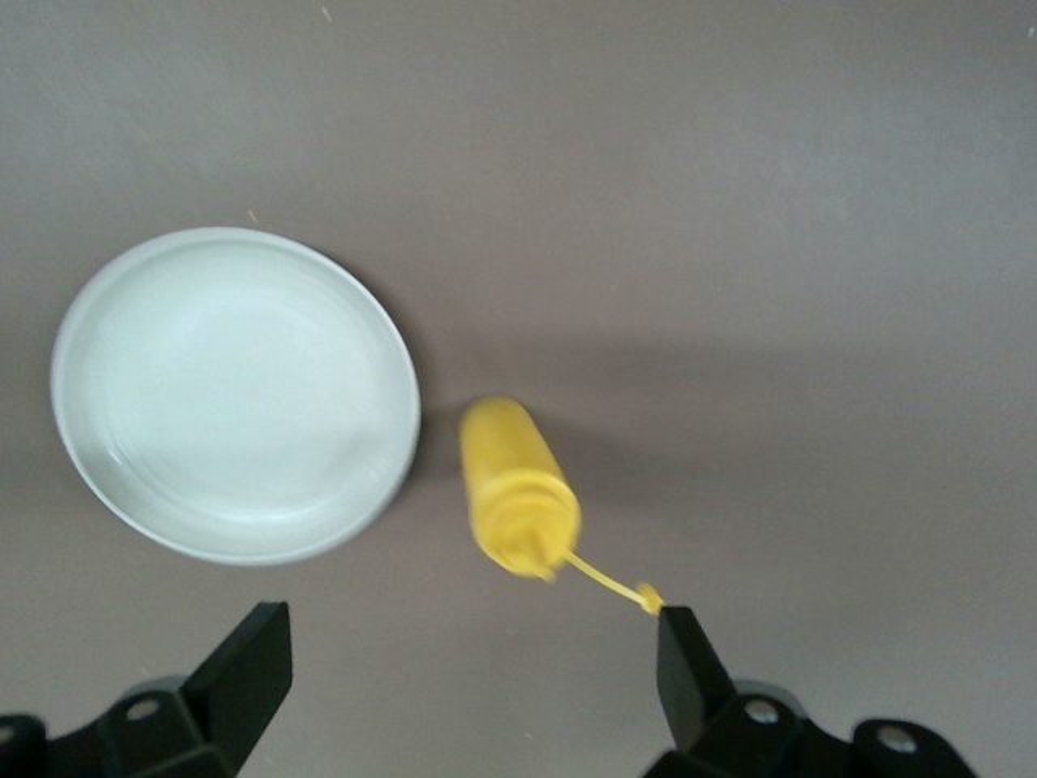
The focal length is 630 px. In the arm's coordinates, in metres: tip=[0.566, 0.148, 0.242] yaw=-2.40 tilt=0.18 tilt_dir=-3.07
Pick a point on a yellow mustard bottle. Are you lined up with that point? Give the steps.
Yellow mustard bottle: pixel (516, 487)
Going straight down, the gripper lands at: (445, 399)
Gap right in the image ≈ 0.025 m
Gap up in the image ≈ -0.010 m
Image right, in the arm's axes = (cos(yaw), sin(yaw)) = (cos(-2.40), sin(-2.40)) = (-0.737, -0.675)
Image up, in the arm's axes = (-sin(yaw), cos(yaw)) = (0.675, -0.737)
Move = gap right * image right + gap up * image up = 0.025 * (-0.737, -0.675) + (-0.010) * (0.675, -0.737) = (-0.025, -0.010) m
Goal = tip + move = (0.566, 0.148) + (-0.025, -0.010) = (0.541, 0.138) m
Distance to move = sqrt((-0.025)^2 + (-0.010)^2) = 0.027 m
Lined up (within 0.02 m)? 0.027 >= 0.02, so no
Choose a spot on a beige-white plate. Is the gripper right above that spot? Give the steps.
Beige-white plate: pixel (235, 396)
Going straight down, the gripper lands at: (445, 399)
Gap right in the image ≈ -0.126 m
Gap up in the image ≈ 0.009 m
Image right, in the arm's axes = (cos(yaw), sin(yaw)) = (cos(-2.40), sin(-2.40)) = (-0.737, -0.675)
Image up, in the arm's axes = (-sin(yaw), cos(yaw)) = (0.675, -0.737)
Move = gap right * image right + gap up * image up = -0.126 * (-0.737, -0.675) + 0.009 * (0.675, -0.737) = (0.099, 0.078) m
Goal = tip + move = (0.566, 0.148) + (0.099, 0.078) = (0.665, 0.226) m
Distance to move = sqrt(0.099^2 + 0.078^2) = 0.126 m
Lined up (within 0.02 m)? 0.126 >= 0.02, so no
